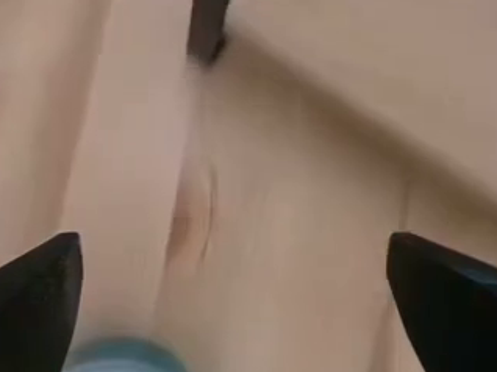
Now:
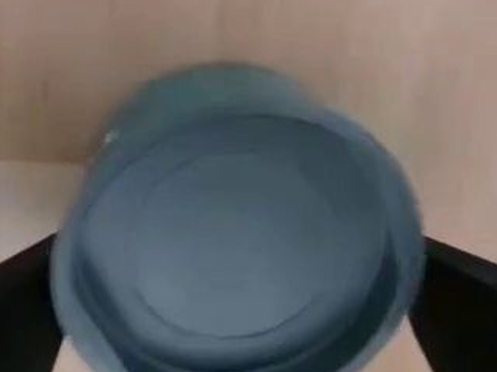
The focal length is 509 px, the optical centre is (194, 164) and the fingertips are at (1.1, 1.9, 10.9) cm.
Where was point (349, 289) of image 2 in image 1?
out of view
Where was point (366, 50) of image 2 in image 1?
[234, 351]
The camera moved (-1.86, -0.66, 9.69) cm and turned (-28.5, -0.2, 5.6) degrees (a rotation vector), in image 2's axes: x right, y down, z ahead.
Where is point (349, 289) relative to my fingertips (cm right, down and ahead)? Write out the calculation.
Match in image 1: out of view, so can't triangulate
Depth by eye ~ 9.5 cm
Right of the camera = (x - centre x) * depth / focal length = (349 - 194) * 9.5 / 509 = 2.9 cm
Down from the camera = (y - centre y) * depth / focal length = (289 - 164) * 9.5 / 509 = 2.3 cm
From the fingertips = (right, down, depth) - fingertips = (2.9, 2.3, 9.5) - (1.1, 1.9, 10.9) = (1.8, 0.4, -1.4) cm
Between the fingers? yes
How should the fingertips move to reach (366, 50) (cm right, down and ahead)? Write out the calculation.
Match in image 1: (234, 351)
Lens distortion: small
Corrected for the turn = (234, 351) rotated by (28.5, 0.2, -5.6) degrees = (239, 85)
Disparity in x = 239 - 366 = -127 px
Pixels from centre = 239 - 194 = 45 px
Depth = (focal length * move right - pixels from centre * move ahead) / disparity = (509 * (-1.86) - 45 * 9.69) / (-127) = (-946.74 - 436.05) / (-127) = -1382.79 / (-127) = 10.9 cm
Right of the camera = (x - centre x) * depth / focal length = (366 - 194) * 10.9 / 509 = 3.7 cm
Down from the camera = (y - centre y) * depth / focal length = (50 - 164) * 10.9 / 509 = -2.4 cm
From the fingertips = (right, down, depth) - fingertips = (3.7, -2.4, 10.9) - (1.1, 1.9, 10.9) = (2.6, -4.3, 0.0) cm
Between the fingers? no
